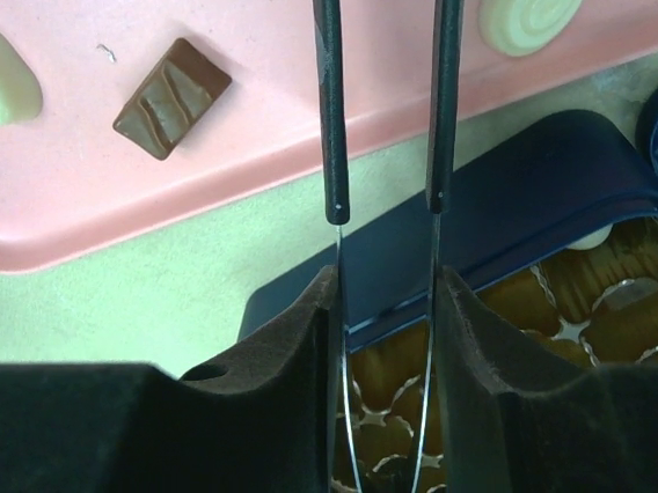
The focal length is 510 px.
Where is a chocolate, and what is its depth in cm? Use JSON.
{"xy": [184, 82], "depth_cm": 15.2}
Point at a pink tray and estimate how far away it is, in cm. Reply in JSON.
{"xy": [21, 195], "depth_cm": 19.0}
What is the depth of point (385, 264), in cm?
18.5
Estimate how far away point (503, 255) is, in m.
0.15
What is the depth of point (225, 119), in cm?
17.5
